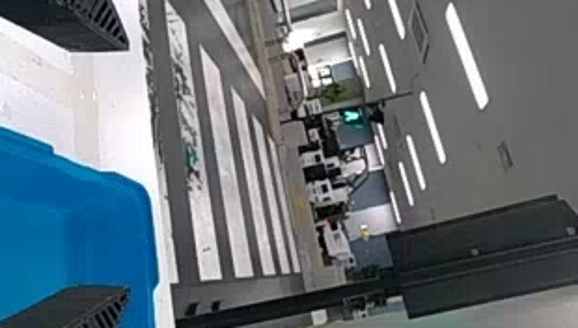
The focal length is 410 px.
Depth reading at the spot at pixel (179,198) (m)? A rough figure will do. 2.6 m
Depth-wise, which is further back, the spot at pixel (459,327) or the spot at pixel (457,73)? the spot at pixel (457,73)
How far is the spot at pixel (219,88) located from the spot at pixel (351,177) (m)? A rough figure will do. 4.7 m
how far away is the spot at pixel (351,177) from the camera in this shot
In m, please. A rough figure will do. 8.3 m
What's the depth of the spot at pixel (403,103) in this frame (m)? A rough figure will do. 7.5 m
Compute the depth of the spot at pixel (219,88) in camera coordinates. In m, please. A rough figure will do. 4.2 m
